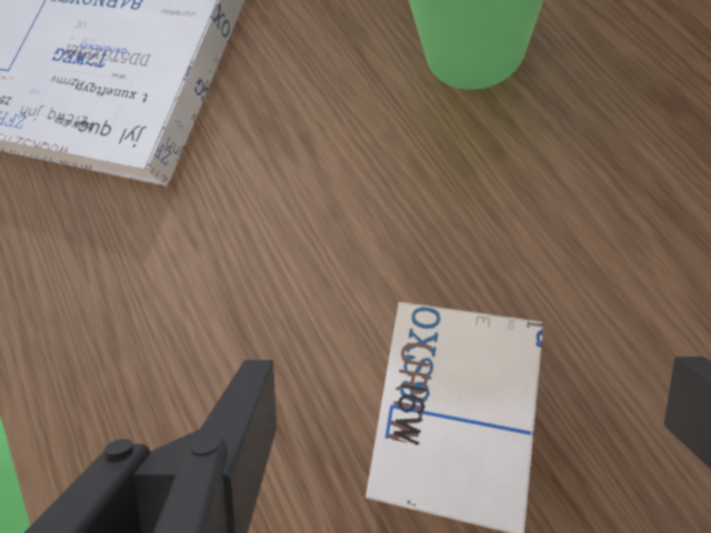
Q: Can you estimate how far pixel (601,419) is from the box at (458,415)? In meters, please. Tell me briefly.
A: Around 0.062 metres, point to point.
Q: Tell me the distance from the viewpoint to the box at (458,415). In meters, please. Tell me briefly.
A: Depth: 0.184 metres.
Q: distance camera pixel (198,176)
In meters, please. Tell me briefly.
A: That's 0.275 metres.
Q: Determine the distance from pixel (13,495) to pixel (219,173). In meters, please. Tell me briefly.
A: That's roughly 1.373 metres.
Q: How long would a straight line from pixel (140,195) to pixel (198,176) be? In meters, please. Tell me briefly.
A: I'd say 0.035 metres.
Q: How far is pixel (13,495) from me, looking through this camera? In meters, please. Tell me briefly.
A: Approximately 1.234 metres.
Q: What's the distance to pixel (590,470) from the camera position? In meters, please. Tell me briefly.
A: That's 0.196 metres.
